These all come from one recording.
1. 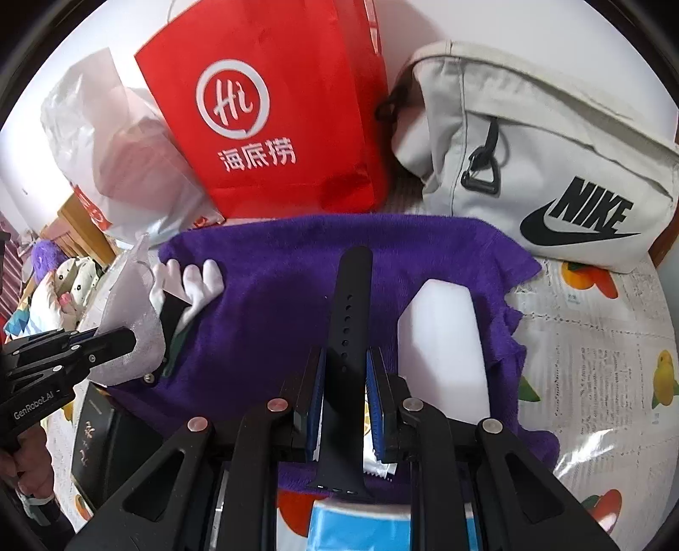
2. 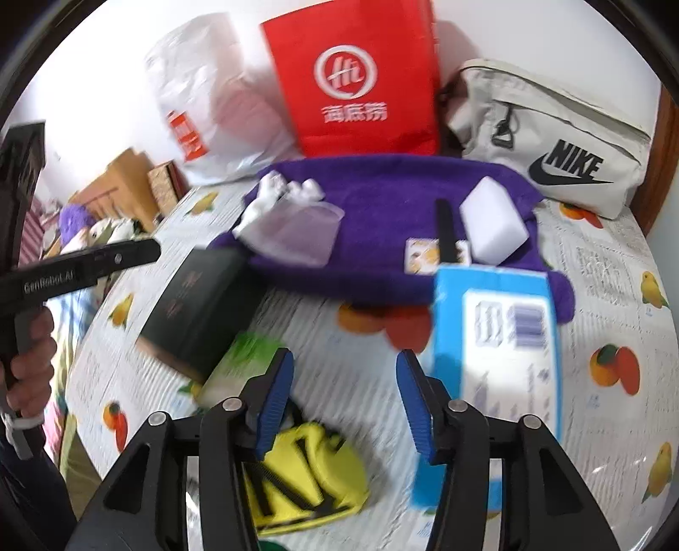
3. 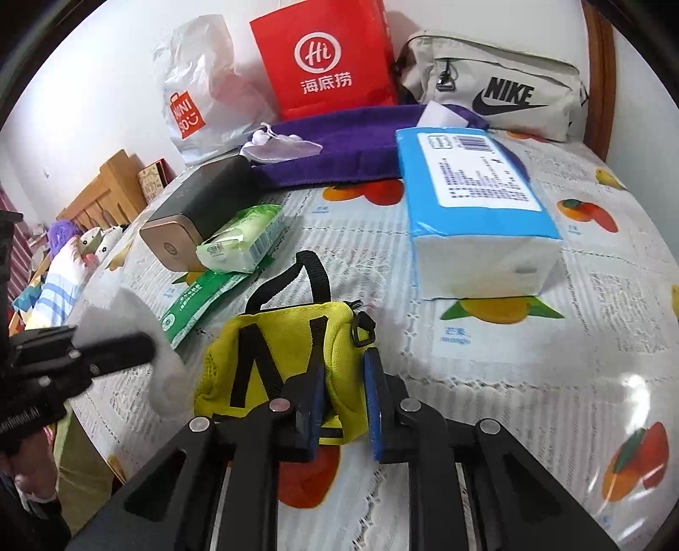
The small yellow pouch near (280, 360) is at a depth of 13.3 cm.
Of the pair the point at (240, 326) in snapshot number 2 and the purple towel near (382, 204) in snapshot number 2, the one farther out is the purple towel near (382, 204) in snapshot number 2.
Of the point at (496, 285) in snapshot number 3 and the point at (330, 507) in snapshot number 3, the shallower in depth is the point at (330, 507) in snapshot number 3.
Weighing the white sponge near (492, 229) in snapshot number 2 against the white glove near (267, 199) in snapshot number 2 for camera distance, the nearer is the white sponge.
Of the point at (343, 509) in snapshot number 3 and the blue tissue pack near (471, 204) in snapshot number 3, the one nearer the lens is the point at (343, 509) in snapshot number 3.
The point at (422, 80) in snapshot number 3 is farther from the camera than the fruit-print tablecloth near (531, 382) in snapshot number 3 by 22.2 cm.
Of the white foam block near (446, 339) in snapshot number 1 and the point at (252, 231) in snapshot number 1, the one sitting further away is the point at (252, 231) in snapshot number 1.
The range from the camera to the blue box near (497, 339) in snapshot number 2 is 13.3 cm.
